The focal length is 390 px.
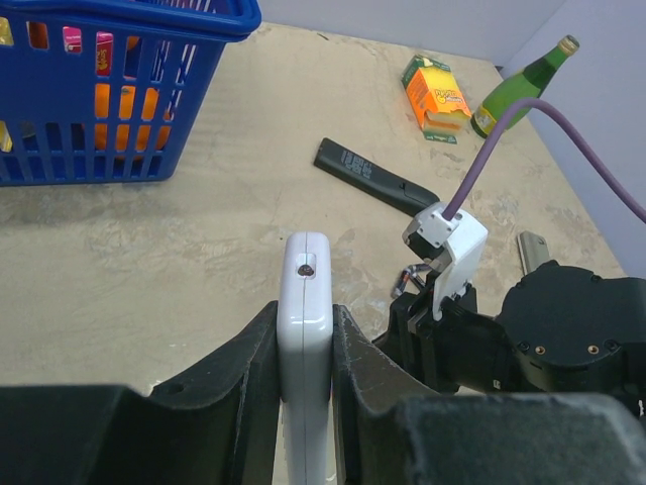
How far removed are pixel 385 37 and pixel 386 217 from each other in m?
0.394

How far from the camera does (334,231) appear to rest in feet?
1.518

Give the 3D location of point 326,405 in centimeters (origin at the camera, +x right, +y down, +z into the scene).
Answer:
(-0.1, 5.3, 12.9)

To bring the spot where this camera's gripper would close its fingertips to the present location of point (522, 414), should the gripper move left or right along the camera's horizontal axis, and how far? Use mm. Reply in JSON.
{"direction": "right", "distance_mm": 24}

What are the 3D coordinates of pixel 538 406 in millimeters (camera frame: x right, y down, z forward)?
(17, 13, 32)

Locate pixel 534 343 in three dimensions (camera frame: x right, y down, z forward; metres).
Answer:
(0.100, 0.047, 0.189)

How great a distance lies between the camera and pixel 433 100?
60.2 cm

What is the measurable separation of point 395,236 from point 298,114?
8.21 inches

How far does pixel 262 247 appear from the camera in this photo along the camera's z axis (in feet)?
1.358

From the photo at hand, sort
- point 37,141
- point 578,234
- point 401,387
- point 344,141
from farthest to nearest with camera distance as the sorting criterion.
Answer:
1. point 578,234
2. point 344,141
3. point 37,141
4. point 401,387

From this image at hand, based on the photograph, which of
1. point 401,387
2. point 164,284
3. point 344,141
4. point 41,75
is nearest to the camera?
point 401,387

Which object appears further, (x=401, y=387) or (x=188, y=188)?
(x=188, y=188)

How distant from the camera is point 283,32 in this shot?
0.596 m

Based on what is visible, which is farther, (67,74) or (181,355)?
(181,355)

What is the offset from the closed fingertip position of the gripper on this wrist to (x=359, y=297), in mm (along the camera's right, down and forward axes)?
(42, 33, 287)

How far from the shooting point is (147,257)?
1.178 ft

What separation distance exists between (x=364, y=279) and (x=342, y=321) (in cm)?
33.1

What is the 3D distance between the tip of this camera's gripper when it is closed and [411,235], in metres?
0.145

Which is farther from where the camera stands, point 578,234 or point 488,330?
point 578,234

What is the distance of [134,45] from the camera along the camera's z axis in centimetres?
28.7

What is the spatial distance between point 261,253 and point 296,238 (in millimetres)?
276

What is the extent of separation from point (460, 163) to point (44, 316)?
57.6cm

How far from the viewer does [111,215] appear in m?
0.362

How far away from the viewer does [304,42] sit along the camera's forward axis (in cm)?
60.6

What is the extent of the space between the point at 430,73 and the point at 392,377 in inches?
25.36

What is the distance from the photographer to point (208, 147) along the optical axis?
0.443 metres

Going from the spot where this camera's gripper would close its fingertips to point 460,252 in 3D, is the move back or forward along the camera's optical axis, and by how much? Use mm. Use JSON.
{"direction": "forward", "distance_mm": 118}
